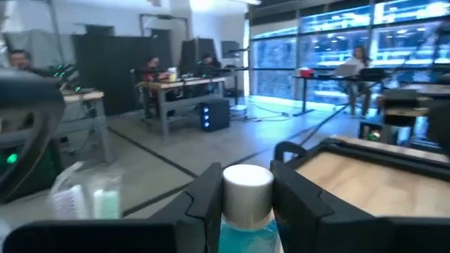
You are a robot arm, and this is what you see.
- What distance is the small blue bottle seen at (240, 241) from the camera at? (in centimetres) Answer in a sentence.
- The camera is separated from the small blue bottle seen at (240, 241) by 9.6 centimetres.
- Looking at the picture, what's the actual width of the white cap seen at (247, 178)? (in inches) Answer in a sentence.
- The breadth of the white cap seen at (247, 178) is about 0.7 inches.
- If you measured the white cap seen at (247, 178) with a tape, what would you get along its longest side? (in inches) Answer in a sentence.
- The actual length of the white cap seen at (247, 178) is close to 1.0 inches.
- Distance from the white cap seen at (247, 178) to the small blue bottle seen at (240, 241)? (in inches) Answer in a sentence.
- Measured point to point, the small blue bottle seen at (240, 241) and the white cap seen at (247, 178) are 1.1 inches apart.
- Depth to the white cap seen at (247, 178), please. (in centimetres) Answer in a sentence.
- The white cap seen at (247, 178) is at a depth of 9.1 centimetres.
